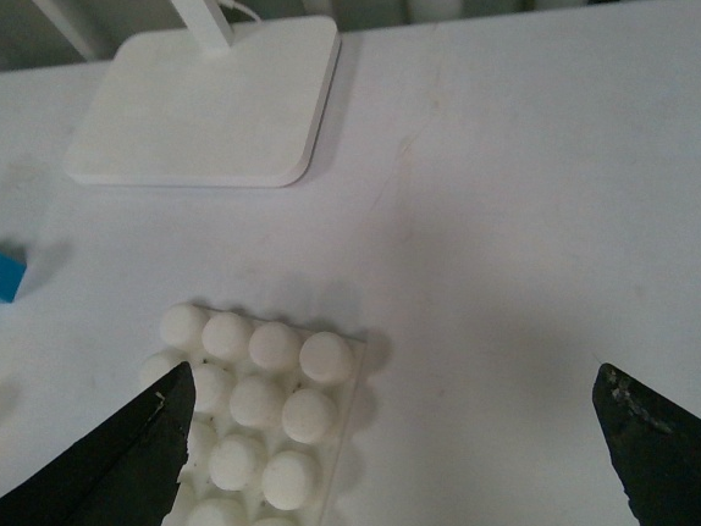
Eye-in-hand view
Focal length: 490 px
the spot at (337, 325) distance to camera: 12.0 inches
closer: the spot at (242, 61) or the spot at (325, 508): the spot at (325, 508)
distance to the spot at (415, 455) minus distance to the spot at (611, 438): 6.4 inches
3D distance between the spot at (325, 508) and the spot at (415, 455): 2.2 inches
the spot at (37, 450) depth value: 12.3 inches
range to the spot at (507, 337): 10.8 inches
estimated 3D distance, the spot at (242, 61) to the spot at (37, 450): 13.4 inches
